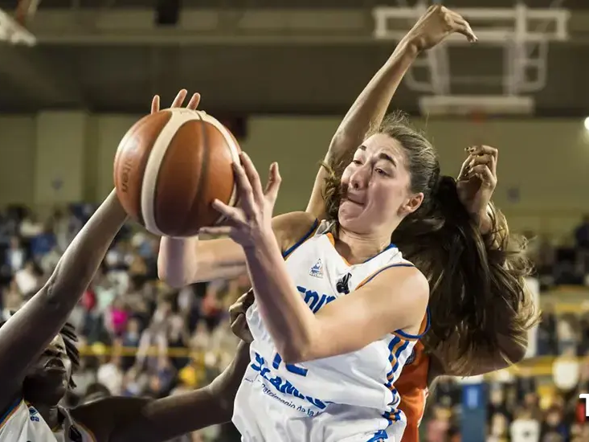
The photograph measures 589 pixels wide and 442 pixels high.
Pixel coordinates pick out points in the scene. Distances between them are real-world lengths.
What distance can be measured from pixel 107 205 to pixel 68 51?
1347 centimetres

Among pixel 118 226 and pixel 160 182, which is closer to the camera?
pixel 160 182

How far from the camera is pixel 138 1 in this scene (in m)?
14.2

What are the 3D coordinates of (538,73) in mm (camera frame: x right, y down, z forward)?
(3514, -2122, 13790)

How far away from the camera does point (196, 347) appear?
36.1 feet

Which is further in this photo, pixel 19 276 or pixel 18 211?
pixel 18 211

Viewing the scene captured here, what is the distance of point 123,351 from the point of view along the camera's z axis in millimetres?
10991

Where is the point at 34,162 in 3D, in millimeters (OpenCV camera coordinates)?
(-4305, -967, 16182)

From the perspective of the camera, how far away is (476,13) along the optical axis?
28.8 ft

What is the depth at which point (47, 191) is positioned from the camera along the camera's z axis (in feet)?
52.3

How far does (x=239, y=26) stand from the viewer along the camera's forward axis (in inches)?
537

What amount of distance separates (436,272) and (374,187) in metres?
0.72

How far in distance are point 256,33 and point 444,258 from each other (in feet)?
32.5

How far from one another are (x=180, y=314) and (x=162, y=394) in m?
1.56

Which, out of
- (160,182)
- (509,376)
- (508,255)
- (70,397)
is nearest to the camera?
(160,182)

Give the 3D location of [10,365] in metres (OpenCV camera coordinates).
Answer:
(-0.79, 0.40, 2.71)

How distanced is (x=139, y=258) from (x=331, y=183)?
10.4m

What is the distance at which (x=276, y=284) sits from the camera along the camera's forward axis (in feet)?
6.72

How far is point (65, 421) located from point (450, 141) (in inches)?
501

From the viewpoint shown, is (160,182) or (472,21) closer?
(160,182)

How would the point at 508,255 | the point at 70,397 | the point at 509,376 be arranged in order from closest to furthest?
the point at 508,255
the point at 70,397
the point at 509,376

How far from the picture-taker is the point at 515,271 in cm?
328

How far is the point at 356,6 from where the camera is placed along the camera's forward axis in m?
14.1
